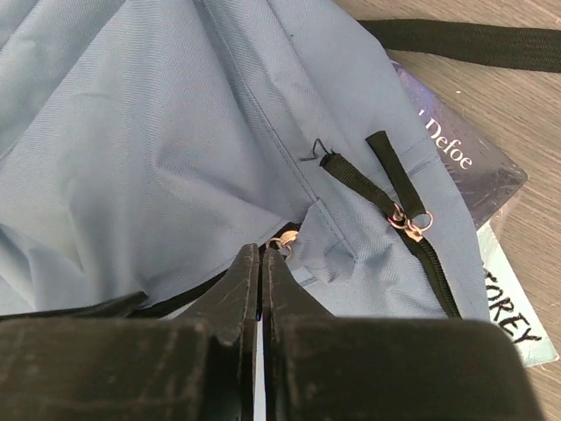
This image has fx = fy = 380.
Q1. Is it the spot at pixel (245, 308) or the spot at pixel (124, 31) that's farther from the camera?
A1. The spot at pixel (124, 31)

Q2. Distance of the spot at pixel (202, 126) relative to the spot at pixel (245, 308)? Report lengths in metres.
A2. Approximately 0.141 meters

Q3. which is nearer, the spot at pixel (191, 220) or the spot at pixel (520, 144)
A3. The spot at pixel (191, 220)

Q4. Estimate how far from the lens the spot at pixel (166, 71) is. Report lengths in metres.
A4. Approximately 0.198 meters

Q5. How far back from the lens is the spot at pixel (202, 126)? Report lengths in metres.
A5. Approximately 0.204 meters

